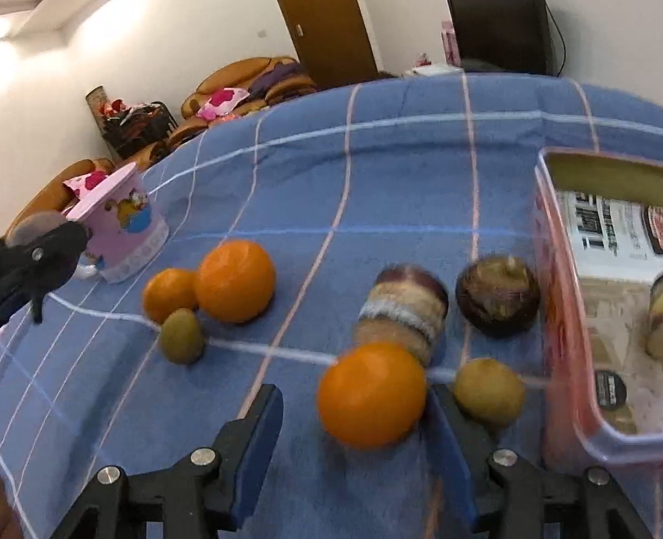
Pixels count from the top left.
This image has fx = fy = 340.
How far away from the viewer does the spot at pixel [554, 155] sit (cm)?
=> Its depth is about 13.9 cm.
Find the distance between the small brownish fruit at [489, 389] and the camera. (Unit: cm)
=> 9.1 cm from the camera.
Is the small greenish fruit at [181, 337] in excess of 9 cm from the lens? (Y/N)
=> Y
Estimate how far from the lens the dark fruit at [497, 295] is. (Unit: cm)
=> 12.0 cm.
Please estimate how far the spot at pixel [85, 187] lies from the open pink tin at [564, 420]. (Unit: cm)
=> Roughly 321.2 cm.
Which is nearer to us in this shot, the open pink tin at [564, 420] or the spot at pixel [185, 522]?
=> It's the spot at pixel [185, 522].
